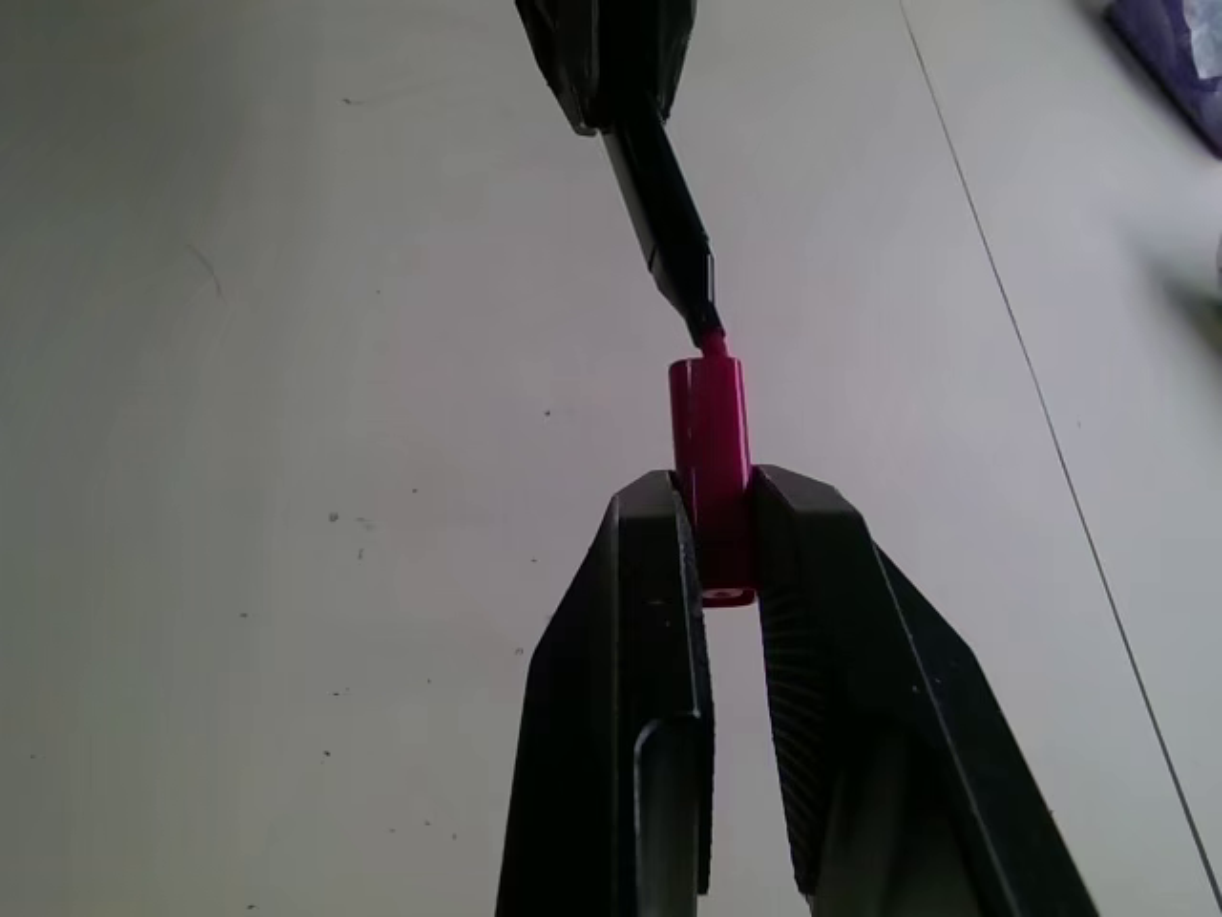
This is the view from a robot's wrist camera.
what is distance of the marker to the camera It's about 0.111 metres away.
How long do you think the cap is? 0.035 metres end to end.
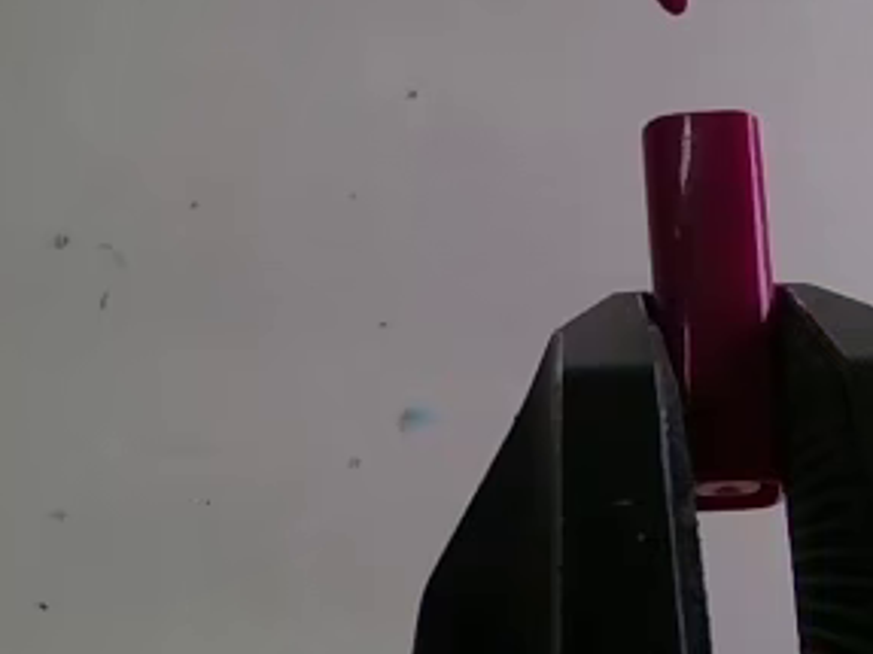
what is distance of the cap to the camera It's about 0.098 metres away.
